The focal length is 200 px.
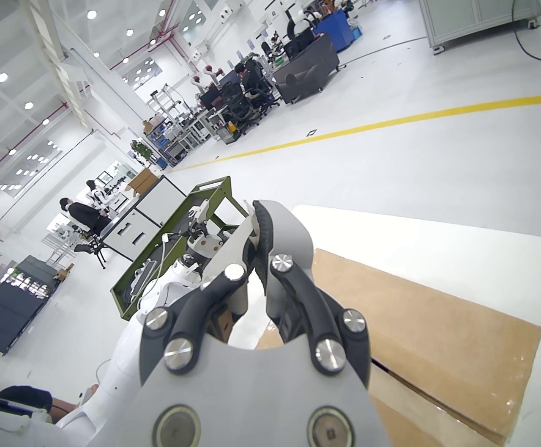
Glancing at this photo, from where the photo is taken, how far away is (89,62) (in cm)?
461.9

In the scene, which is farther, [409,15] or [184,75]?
[184,75]

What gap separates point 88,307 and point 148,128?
4929mm

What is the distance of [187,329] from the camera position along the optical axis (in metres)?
0.06

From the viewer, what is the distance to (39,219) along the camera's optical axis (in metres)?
5.15

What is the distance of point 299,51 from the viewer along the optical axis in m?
3.33

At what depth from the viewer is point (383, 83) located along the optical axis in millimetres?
2250

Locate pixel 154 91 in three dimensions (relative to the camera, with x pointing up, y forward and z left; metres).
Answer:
(3.844, 6.126, 3.319)

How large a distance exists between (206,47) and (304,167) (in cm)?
626.5

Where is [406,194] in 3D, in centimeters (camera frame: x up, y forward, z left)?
(12.1, 119.1, -89.9)

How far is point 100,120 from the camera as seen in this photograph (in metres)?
5.96

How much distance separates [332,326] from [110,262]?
506.5 centimetres

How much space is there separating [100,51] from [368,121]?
7271mm

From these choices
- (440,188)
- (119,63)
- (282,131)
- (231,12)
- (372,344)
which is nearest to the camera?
(372,344)

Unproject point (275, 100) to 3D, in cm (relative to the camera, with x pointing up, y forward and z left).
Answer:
(257.8, 446.1, -32.3)

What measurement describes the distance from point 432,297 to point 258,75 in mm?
5022

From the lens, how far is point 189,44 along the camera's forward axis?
6158 millimetres

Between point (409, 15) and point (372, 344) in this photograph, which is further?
point (409, 15)

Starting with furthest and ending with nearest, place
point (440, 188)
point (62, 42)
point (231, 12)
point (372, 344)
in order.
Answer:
point (231, 12) → point (62, 42) → point (440, 188) → point (372, 344)

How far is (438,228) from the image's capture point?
42.8 cm

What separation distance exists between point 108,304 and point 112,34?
22.021 ft

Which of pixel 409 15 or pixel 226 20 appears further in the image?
pixel 226 20

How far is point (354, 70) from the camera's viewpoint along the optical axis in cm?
308.0
